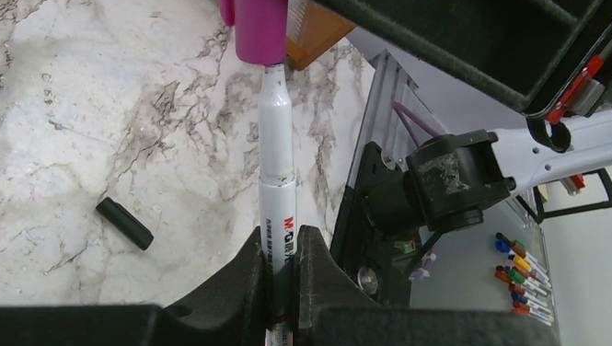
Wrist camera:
sensor-to-spot at pixel (114, 95) distance (millimetres)	297
the spot at pixel (504, 212) depth from viewpoint (millimetres)	770
far object the spot at pixel (3, 223) vs the spot at pixel (53, 10)	spot at pixel (53, 10)
est. distance the spot at pixel (504, 212) to the spot at pixel (185, 35) (millimetres)	670
the spot at pixel (482, 81) camera range (millimetres)	100
viewer distance to the spot at pixel (296, 273) (millimetres)	95
